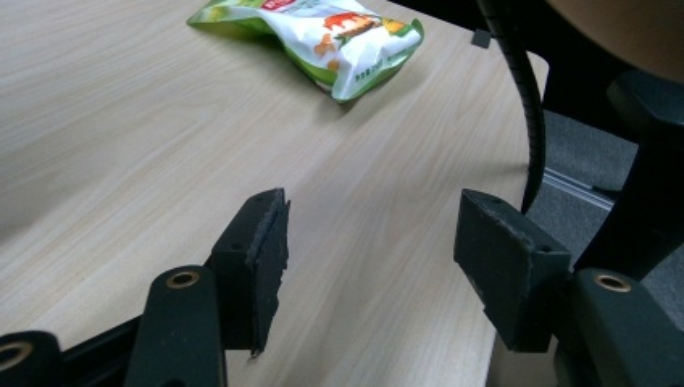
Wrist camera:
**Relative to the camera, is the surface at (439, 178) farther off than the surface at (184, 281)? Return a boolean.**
True

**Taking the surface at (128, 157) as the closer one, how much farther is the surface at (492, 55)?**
Something like 17.6 cm.

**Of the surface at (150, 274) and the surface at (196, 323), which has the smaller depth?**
The surface at (196, 323), it seems.

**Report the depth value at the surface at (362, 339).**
Around 16.9 cm.

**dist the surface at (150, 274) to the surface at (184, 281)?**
Somewhere around 12.6 cm.

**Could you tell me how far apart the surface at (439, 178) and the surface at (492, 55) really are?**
Best guess: 23.1 cm.

